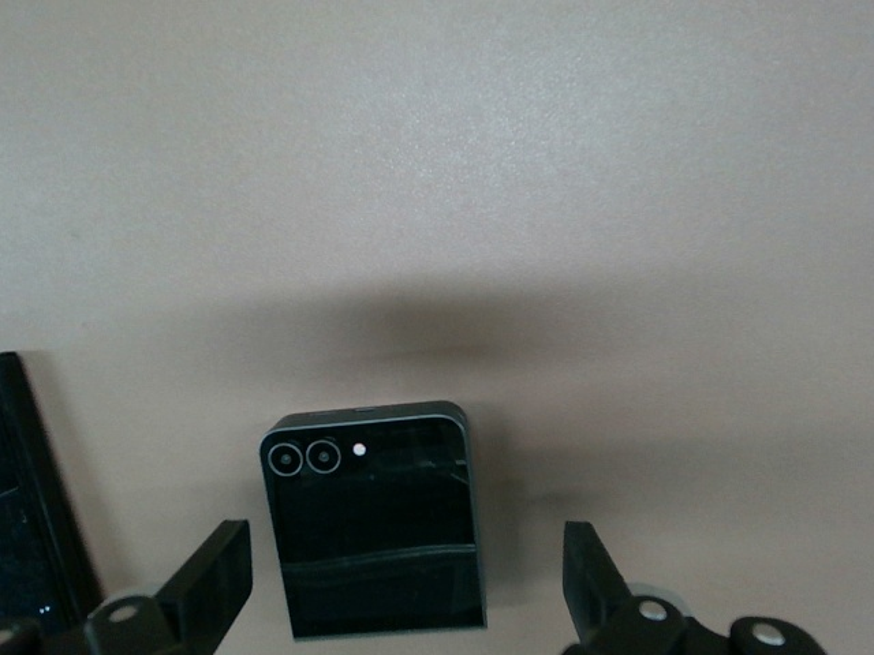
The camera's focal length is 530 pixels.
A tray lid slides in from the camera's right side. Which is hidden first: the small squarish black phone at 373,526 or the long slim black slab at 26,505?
the small squarish black phone
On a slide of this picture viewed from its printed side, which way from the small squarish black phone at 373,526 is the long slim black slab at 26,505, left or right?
left
